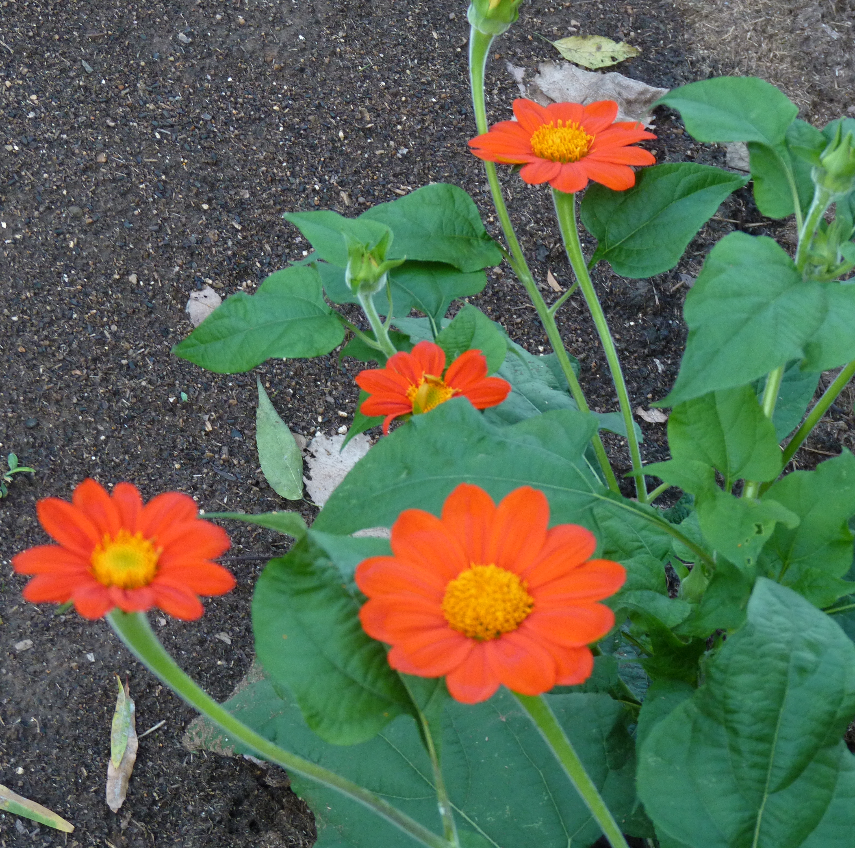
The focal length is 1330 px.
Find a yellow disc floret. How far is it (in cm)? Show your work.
Pixel: (486, 602)
Edges: (442, 607), (533, 598)
Size in pixels = √((533 - 442)² + (607 - 598)²) = 91 px
Real size ≈ 2.4 cm
Distance = focal length × real size / size in pixels = 1330 × 2.4 / 91 = 35.1 cm
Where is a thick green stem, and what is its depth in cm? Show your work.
Pixel: (517, 252)
Edges: (473, 26), (613, 489)
Size in pixels = √((613 - 473)² + (489 - 26)²) = 484 px
Real size ≈ 18.6 cm
Distance = focal length × real size / size in pixels = 1330 × 18.6 / 484 = 51.1 cm
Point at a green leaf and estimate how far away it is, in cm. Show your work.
Pixel: (324, 644)
Edges: (286, 555), (365, 739)
Size in pixels = √((365 - 286)² + (739 - 555)²) = 200 px
Real size ≈ 5.3 cm
Distance = focal length × real size / size in pixels = 1330 × 5.3 / 200 = 35.2 cm
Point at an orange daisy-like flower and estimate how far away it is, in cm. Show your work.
Pixel: (489, 596)
Edges: (358, 584), (610, 609)
Size in pixels = √((610 - 358)² + (609 - 584)²) = 253 px
Real size ≈ 6.6 cm
Distance = focal length × real size / size in pixels = 1330 × 6.6 / 253 = 34.7 cm
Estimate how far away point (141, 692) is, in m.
0.616
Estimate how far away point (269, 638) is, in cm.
35.1
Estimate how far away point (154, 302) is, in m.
0.733
